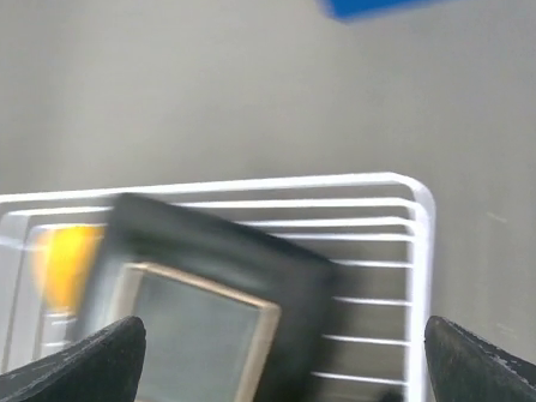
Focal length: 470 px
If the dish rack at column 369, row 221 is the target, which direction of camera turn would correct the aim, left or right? right
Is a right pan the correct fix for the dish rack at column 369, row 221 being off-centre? yes
